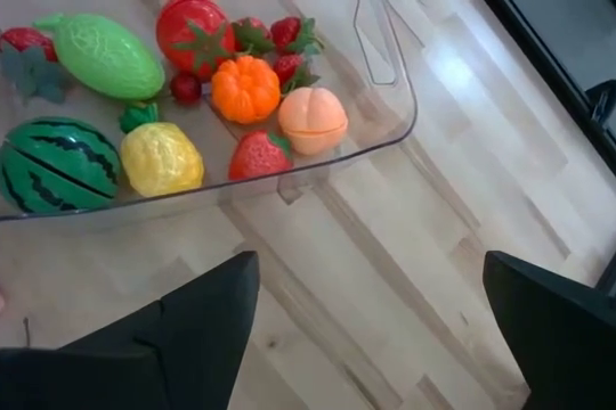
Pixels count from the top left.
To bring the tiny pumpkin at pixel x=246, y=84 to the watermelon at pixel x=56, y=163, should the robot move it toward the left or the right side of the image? left
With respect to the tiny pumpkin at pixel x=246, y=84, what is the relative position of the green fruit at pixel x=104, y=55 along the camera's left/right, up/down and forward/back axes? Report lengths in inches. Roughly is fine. left 3, up 0, back 1
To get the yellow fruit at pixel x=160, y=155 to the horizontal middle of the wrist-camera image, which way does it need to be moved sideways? right
